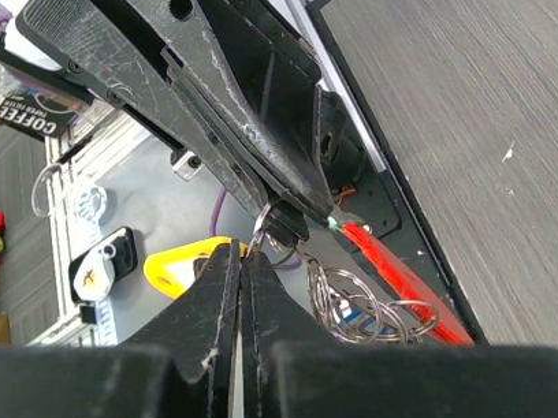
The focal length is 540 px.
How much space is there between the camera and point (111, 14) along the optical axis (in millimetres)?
172

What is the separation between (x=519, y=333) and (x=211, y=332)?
465 mm

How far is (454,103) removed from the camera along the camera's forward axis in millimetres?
574

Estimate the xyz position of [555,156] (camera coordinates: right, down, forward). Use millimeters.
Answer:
(255, -49, 505)

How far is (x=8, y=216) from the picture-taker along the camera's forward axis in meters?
2.585

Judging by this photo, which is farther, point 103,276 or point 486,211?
point 103,276

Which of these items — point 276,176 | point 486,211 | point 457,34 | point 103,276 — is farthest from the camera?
point 103,276

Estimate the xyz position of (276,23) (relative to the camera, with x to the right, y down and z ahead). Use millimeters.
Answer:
(-1, -70, 199)

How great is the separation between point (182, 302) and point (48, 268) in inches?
94.04

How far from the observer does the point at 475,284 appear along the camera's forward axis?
517 millimetres

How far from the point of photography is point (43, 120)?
97.8 centimetres

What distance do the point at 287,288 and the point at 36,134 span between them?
665mm

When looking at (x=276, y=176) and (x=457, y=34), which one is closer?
(x=276, y=176)

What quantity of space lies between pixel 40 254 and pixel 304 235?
95.62 inches

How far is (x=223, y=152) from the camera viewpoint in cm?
16.4

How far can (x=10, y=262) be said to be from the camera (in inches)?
96.90

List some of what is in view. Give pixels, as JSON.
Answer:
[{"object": "red tag", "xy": [406, 280]}, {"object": "yellow-tagged key", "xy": [177, 268]}]

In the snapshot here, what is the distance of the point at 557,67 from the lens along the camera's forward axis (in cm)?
52.3
